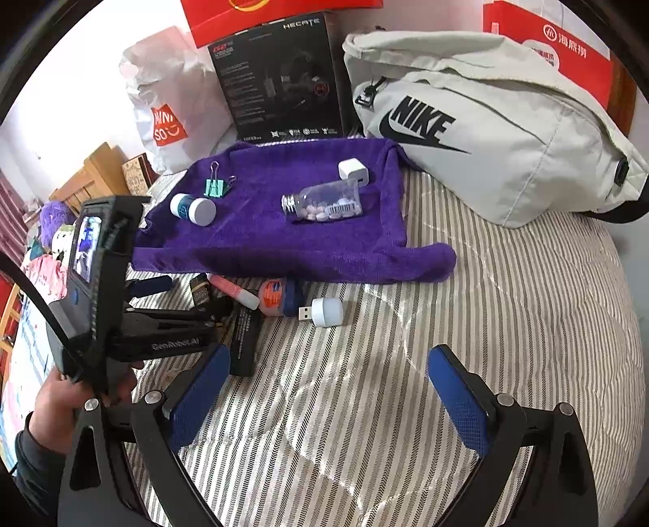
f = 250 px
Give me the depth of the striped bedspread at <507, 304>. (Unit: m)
0.183 metres
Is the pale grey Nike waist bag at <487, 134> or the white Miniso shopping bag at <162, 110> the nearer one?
the pale grey Nike waist bag
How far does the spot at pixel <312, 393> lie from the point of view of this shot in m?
0.171 metres
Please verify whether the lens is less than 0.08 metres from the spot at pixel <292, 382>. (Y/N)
N
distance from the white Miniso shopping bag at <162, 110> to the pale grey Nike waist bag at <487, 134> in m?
0.477 metres
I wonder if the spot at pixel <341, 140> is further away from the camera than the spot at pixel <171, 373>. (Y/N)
Y
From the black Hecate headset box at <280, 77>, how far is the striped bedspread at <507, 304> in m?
0.436 metres
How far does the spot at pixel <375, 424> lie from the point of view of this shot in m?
0.151 metres
